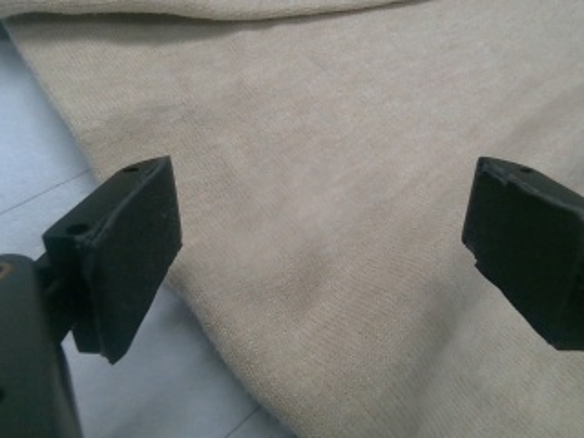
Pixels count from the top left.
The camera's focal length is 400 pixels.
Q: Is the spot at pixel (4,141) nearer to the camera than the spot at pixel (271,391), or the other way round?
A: The spot at pixel (271,391).
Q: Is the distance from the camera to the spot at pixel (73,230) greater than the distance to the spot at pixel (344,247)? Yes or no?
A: No.
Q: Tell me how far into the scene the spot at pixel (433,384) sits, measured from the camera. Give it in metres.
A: Approx. 0.111m.
